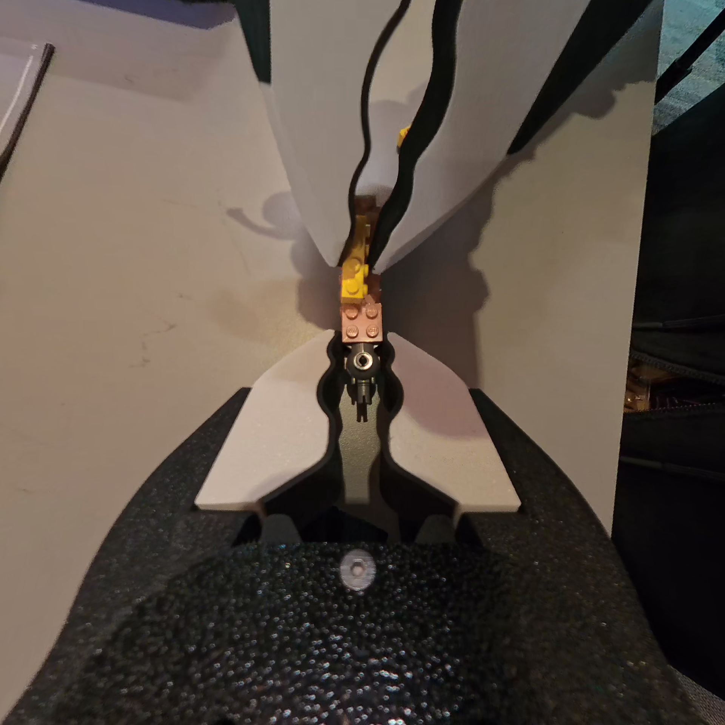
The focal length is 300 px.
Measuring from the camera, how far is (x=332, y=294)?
0.157m

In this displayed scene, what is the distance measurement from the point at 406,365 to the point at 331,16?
85mm

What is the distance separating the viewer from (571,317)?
0.540ft

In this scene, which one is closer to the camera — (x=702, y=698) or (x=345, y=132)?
(x=345, y=132)

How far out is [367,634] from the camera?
42 mm

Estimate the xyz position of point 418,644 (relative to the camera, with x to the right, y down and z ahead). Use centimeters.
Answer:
(0.8, 3.8, 4.1)

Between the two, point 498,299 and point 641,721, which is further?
point 498,299

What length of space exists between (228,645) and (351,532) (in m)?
0.097

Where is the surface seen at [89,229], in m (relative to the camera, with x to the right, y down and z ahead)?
(-0.138, -0.068, 0.154)

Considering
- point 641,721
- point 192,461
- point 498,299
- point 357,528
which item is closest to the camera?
point 641,721

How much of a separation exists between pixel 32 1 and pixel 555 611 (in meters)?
0.373

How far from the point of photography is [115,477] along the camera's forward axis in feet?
0.421

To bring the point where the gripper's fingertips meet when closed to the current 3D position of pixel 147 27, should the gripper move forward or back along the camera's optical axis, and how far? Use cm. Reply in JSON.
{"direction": "forward", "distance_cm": 4.6}

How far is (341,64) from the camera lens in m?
0.067

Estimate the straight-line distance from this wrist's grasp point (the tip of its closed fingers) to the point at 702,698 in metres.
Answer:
0.316

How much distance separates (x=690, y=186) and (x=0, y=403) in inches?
14.95

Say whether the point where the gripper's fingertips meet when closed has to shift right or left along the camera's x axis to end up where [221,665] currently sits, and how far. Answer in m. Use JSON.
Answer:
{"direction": "left", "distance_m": 0.018}

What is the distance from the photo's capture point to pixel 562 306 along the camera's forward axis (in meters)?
0.166

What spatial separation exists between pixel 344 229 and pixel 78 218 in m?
0.153

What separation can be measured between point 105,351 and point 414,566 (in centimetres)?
16.1

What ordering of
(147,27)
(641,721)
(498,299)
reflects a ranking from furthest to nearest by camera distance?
(147,27) → (498,299) → (641,721)

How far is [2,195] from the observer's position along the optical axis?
0.507ft

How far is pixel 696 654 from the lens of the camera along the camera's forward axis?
0.162 meters

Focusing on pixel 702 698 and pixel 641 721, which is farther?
pixel 702 698

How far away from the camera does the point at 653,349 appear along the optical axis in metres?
0.178

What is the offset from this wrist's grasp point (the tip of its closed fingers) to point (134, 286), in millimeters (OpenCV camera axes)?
(-111, -26, 7)

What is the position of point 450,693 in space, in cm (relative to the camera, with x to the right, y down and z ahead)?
(1.1, 4.1, 3.8)
